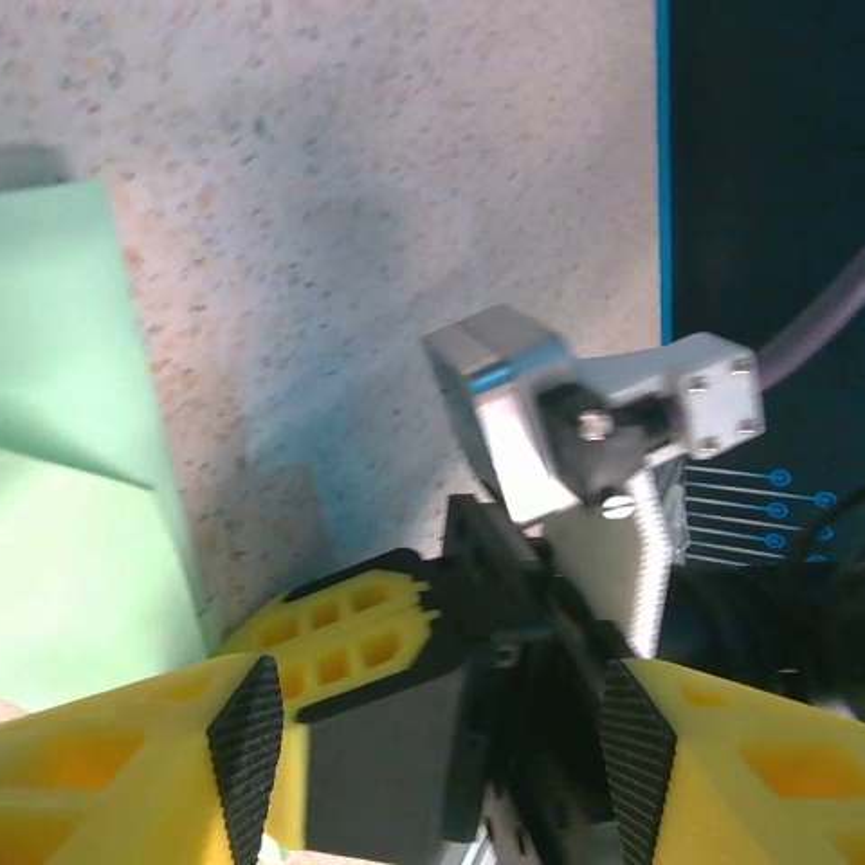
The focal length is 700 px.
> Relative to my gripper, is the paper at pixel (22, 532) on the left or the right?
Left.
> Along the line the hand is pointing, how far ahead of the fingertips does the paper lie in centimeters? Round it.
4 centimetres.
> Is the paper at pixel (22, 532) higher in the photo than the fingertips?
Yes.
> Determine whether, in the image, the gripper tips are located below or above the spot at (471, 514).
Below.
